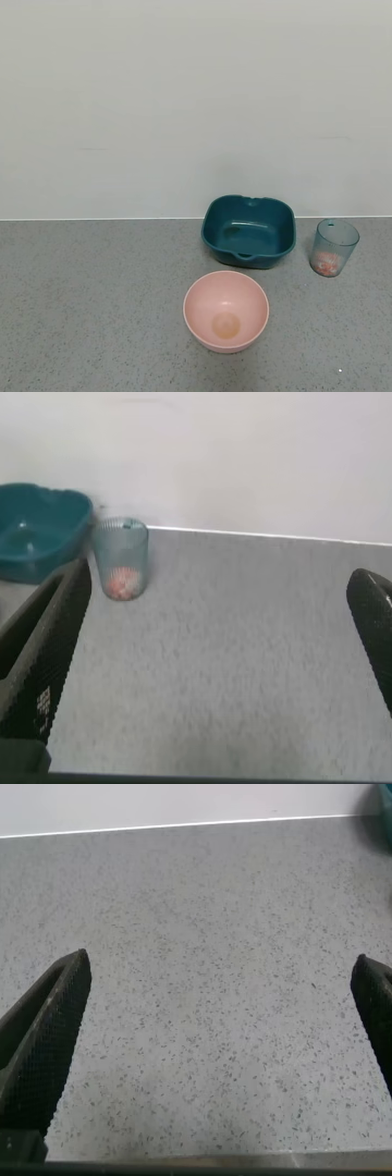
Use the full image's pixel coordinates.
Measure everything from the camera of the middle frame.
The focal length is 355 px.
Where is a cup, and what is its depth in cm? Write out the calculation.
Pixel: (120, 557)
Endpoints: (95, 558), (147, 560)
Span in the image = sqrt((147 - 95)**2 + (560 - 558)**2) = 52 px
Actual span ~ 7.9 cm
Depth = focal length * actual span / span in the image = 355 * 7.9 / 52 = 53.9 cm
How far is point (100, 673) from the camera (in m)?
0.469
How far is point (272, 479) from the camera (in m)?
0.648
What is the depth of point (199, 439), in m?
0.604
